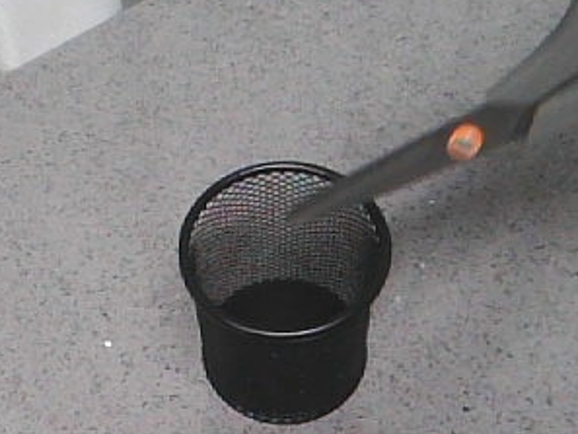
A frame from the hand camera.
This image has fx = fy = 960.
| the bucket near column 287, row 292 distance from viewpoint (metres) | 0.493 |
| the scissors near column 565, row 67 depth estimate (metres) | 0.317 |
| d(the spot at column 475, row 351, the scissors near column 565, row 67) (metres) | 0.202 |
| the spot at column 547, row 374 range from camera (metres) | 0.477 |
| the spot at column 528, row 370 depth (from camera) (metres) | 0.478 |
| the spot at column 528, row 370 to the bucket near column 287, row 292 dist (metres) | 0.122 |
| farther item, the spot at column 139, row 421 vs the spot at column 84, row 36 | spot at column 84, row 36 |
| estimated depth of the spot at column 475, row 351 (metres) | 0.484 |
